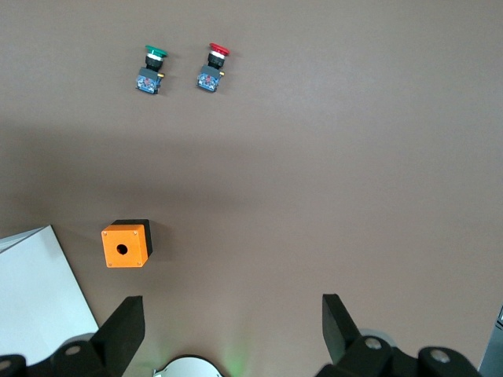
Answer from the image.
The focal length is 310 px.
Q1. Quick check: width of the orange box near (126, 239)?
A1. Close to 0.090 m.

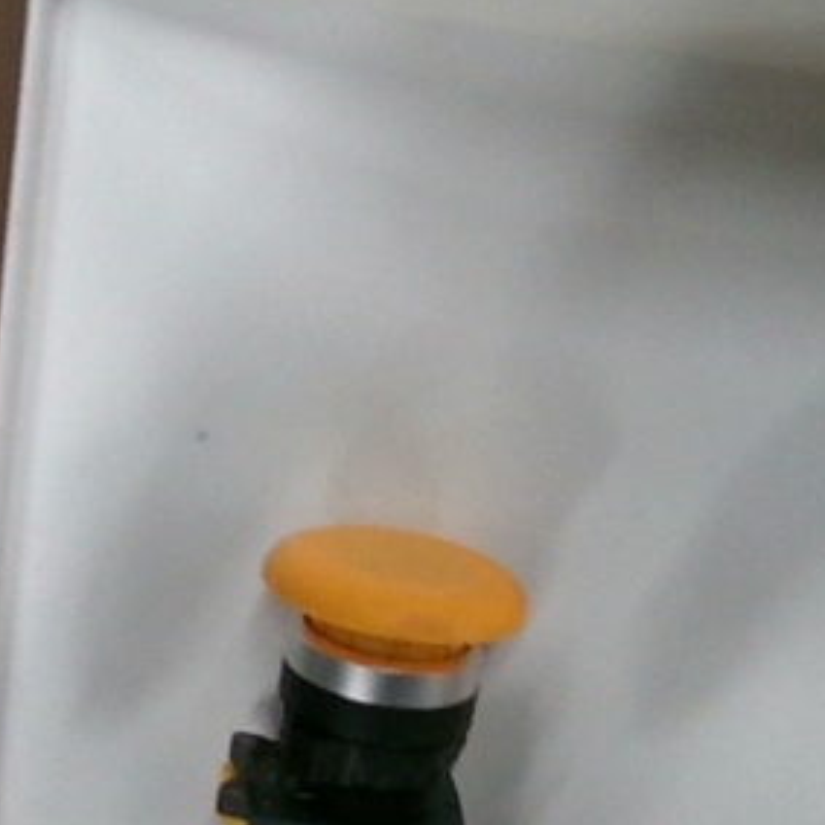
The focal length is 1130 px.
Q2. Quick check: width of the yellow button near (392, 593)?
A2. Close to 0.022 m.

